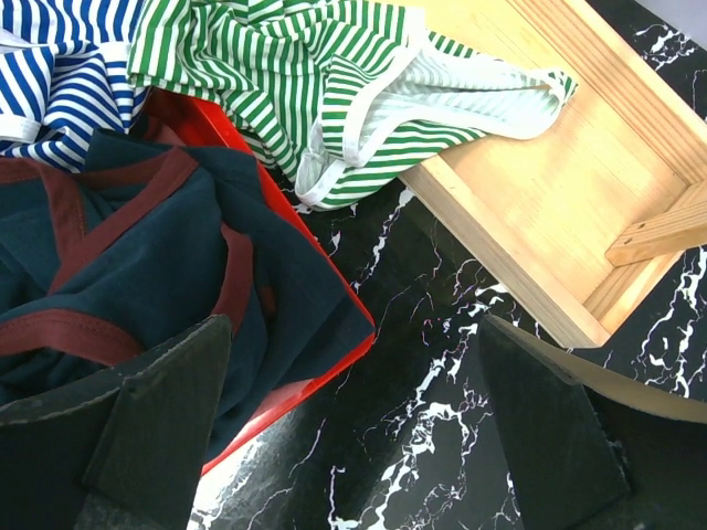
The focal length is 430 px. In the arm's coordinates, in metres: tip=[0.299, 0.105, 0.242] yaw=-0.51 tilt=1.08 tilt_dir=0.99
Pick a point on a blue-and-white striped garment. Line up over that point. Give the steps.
Blue-and-white striped garment: pixel (64, 88)
Spot straight below the gripper: (328, 341)
Error right in the image ≈ -0.165 m
Error up in the image ≈ 0.152 m
Image right, in the arm's axes = (cos(yaw), sin(yaw)) = (cos(-0.51), sin(-0.51)) = (0.873, -0.488)
Image up, in the arm's axes = (-sin(yaw), cos(yaw)) = (0.488, 0.873)
Move = error right × image right + error up × image up = -0.165 × (0.873, -0.488) + 0.152 × (0.488, 0.873) = (-0.070, 0.213) m
Goal = tip + move = (0.299, 0.105) + (-0.070, 0.213) = (0.229, 0.318) m
Length of the move = √((-0.070)² + 0.213²) = 0.224 m
Lined up to begin with (within 0.02 m)? 0.224 ≥ 0.02, so no
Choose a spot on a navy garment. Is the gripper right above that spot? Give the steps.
Navy garment: pixel (175, 242)
Spot straight below the gripper: (328, 341)
Error right in the image ≈ -0.080 m
Error up in the image ≈ 0.046 m
Image right, in the arm's axes = (cos(yaw), sin(yaw)) = (cos(-0.51), sin(-0.51)) = (0.873, -0.488)
Image up, in the arm's axes = (-sin(yaw), cos(yaw)) = (0.488, 0.873)
Move = error right × image right + error up × image up = -0.080 × (0.873, -0.488) + 0.046 × (0.488, 0.873) = (-0.047, 0.079) m
Goal = tip + move = (0.299, 0.105) + (-0.047, 0.079) = (0.252, 0.184) m
Length of the move = √((-0.047)² + 0.079²) = 0.092 m
Lined up (within 0.02 m)? 0.092 ≥ 0.02, so no
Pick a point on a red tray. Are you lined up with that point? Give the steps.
Red tray: pixel (200, 122)
Spot straight below the gripper: (328, 341)
Error right in the image ≈ -0.094 m
Error up in the image ≈ 0.160 m
Image right, in the arm's axes = (cos(yaw), sin(yaw)) = (cos(-0.51), sin(-0.51)) = (0.873, -0.488)
Image up, in the arm's axes = (-sin(yaw), cos(yaw)) = (0.488, 0.873)
Move = error right × image right + error up × image up = -0.094 × (0.873, -0.488) + 0.160 × (0.488, 0.873) = (-0.004, 0.186) m
Goal = tip + move = (0.299, 0.105) + (-0.004, 0.186) = (0.295, 0.291) m
Length of the move = √((-0.004)² + 0.186²) = 0.186 m
Lined up (within 0.02 m)? 0.186 ≥ 0.02, so no
